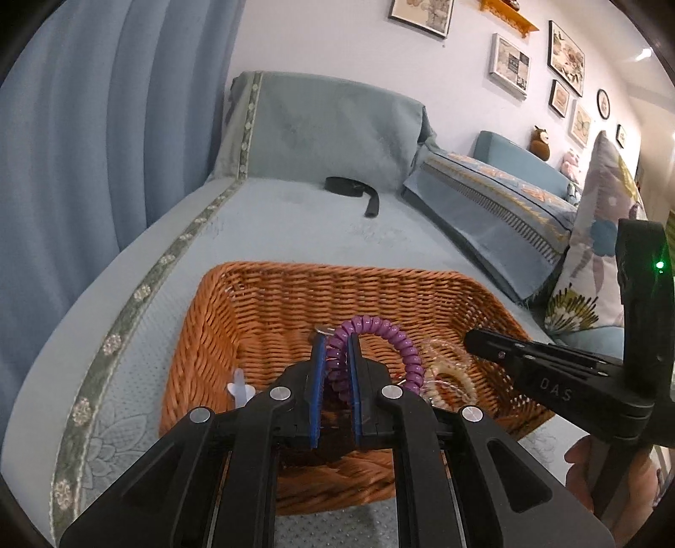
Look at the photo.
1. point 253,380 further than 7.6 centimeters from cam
yes
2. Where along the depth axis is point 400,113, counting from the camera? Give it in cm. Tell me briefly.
The depth of point 400,113 is 88.4 centimeters.
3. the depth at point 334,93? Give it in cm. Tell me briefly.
From the viewpoint of this photo, point 334,93 is 82.1 centimeters away.
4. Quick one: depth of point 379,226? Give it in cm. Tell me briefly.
The depth of point 379,226 is 58.1 centimeters.
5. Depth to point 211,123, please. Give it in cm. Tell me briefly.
In this image, the depth of point 211,123 is roughly 78.3 centimeters.
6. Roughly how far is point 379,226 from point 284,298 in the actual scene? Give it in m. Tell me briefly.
A straight line from point 379,226 to point 284,298 would be 0.399 meters long.
